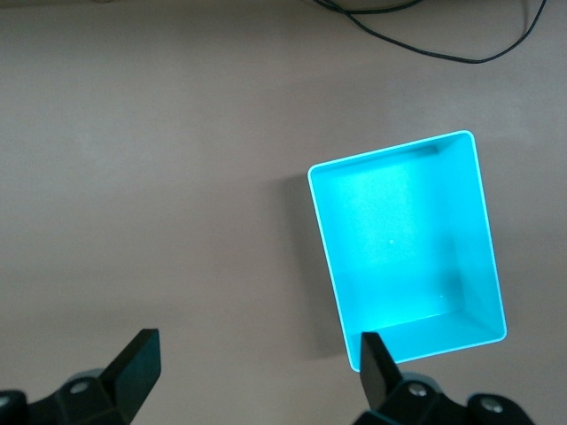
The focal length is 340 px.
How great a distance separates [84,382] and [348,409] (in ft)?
2.071

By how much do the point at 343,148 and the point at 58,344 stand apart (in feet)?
2.027

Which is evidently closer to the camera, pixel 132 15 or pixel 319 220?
pixel 319 220

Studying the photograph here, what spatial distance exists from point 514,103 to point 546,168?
0.126 meters

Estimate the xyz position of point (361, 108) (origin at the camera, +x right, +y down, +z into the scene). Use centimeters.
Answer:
(12.8, -17.7, 57.3)

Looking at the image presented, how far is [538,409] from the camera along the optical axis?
626 millimetres

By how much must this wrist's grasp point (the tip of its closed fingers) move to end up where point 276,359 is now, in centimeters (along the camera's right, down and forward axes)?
(-0.5, 20.5, 45.5)

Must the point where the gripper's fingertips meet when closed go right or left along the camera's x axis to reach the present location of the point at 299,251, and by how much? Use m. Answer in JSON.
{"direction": "right", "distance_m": 0.036}

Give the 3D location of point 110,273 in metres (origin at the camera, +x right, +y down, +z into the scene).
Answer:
(-0.310, 0.105, 0.602)

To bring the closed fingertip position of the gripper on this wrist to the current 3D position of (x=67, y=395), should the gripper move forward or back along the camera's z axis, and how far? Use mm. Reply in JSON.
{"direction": "back", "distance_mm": 63}

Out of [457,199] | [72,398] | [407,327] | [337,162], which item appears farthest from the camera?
[407,327]

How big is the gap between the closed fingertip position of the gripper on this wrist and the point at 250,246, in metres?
0.436

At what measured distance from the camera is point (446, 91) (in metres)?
0.569

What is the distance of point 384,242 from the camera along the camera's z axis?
59.4 cm

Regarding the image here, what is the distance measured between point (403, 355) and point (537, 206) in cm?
35.0

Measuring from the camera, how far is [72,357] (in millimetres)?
618

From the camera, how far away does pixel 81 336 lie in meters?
0.614

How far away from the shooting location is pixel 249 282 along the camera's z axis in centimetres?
60.4

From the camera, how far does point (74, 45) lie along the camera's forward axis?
0.563 metres

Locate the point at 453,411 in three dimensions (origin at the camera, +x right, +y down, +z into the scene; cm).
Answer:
(5.0, 5.9, 10.2)

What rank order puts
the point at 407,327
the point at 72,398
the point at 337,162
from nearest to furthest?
the point at 72,398 < the point at 337,162 < the point at 407,327

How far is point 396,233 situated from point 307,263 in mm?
162

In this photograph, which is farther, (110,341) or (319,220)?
(110,341)

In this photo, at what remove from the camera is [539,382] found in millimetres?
621

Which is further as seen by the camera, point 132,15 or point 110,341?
point 110,341

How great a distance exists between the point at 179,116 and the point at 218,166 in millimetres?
106

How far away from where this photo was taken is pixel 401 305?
23.81 inches
